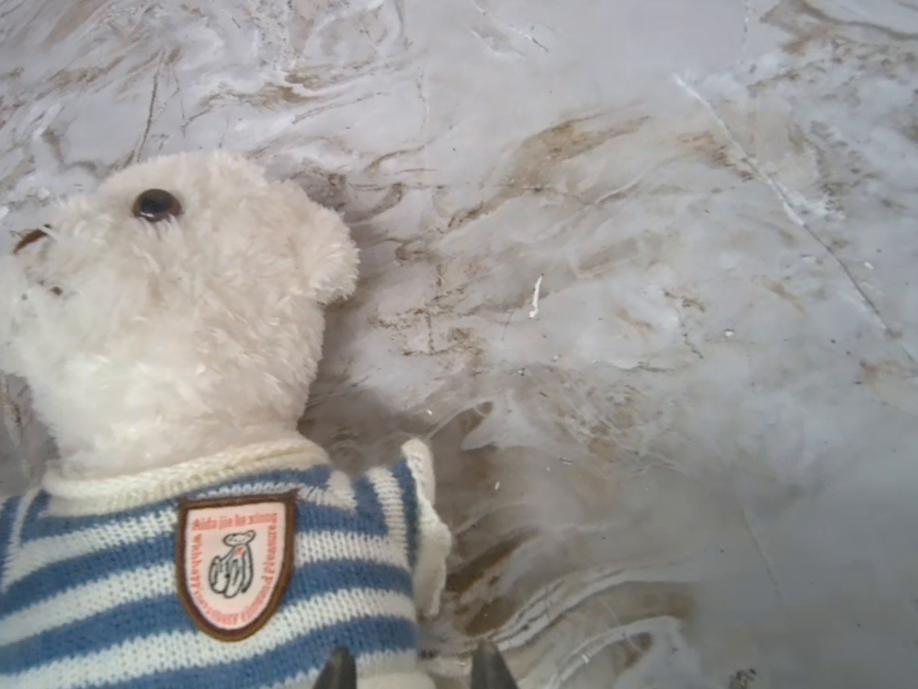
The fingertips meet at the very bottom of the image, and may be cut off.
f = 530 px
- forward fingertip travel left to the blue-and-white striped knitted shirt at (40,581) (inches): 2.0
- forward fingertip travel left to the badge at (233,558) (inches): 1.8
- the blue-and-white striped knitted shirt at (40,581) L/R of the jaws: left
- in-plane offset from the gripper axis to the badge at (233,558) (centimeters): left: 4.7, down: 2.1
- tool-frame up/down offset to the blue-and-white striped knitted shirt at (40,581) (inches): down: 1.2
